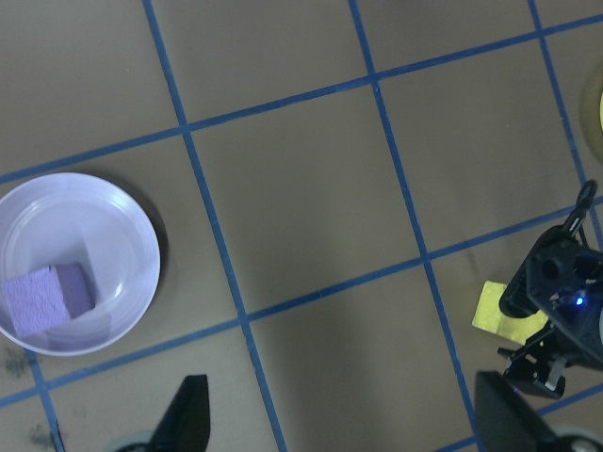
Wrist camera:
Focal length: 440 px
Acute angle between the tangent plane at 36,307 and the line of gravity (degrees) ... 90
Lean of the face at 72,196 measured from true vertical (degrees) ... 69
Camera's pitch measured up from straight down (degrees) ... 6
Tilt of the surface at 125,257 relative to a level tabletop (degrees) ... 4
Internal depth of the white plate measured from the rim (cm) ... 2.1
